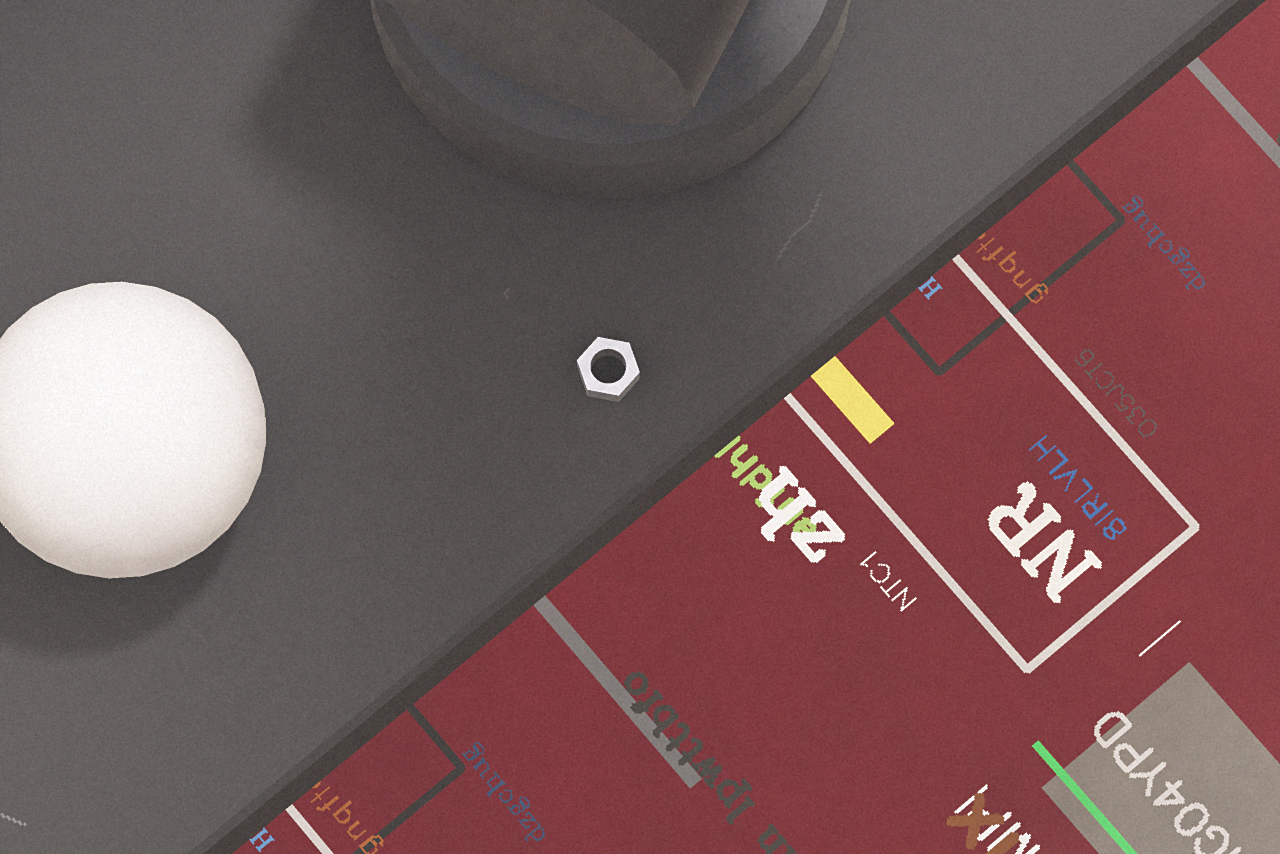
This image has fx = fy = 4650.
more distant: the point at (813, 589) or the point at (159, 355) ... The point at (813, 589).
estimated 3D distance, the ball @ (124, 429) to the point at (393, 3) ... 11 cm.
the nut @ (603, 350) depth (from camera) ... 108 cm.
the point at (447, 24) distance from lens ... 103 cm.
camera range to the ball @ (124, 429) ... 101 cm.
